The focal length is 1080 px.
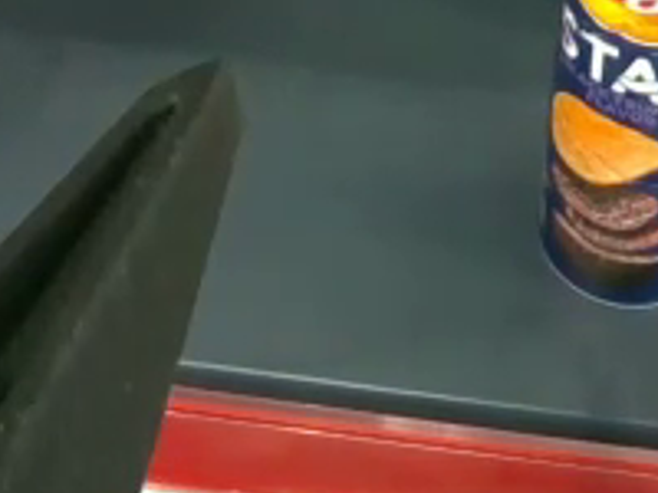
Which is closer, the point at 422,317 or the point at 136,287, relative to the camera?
the point at 136,287

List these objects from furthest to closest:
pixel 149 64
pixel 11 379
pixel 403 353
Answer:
pixel 149 64
pixel 403 353
pixel 11 379

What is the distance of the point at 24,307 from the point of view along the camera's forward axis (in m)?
0.096

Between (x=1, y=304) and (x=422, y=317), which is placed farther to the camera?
(x=422, y=317)

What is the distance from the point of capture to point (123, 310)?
0.330ft

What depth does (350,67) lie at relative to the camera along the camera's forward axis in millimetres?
441

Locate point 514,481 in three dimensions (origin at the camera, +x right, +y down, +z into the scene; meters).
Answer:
(0.062, 0.078, 0.360)

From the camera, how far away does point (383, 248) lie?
391 mm

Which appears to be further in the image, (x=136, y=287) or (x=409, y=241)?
(x=409, y=241)

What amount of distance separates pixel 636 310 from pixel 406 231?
0.286ft

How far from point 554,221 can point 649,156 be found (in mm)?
71

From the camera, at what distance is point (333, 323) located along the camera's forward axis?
377 mm

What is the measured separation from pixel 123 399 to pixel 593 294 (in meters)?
0.282

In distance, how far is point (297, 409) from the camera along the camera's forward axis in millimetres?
367

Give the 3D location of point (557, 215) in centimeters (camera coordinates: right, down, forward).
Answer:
(7.4, -0.9, 34.6)

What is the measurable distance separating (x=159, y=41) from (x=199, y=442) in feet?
0.553

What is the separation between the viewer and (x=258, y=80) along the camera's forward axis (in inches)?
17.38

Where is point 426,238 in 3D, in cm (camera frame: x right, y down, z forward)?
(3.6, -0.3, 39.1)

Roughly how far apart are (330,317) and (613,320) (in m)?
0.096

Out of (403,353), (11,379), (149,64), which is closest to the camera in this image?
(11,379)

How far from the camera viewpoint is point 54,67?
1.503 feet

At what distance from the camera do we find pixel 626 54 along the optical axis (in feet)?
0.835

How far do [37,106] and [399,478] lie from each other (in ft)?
0.662
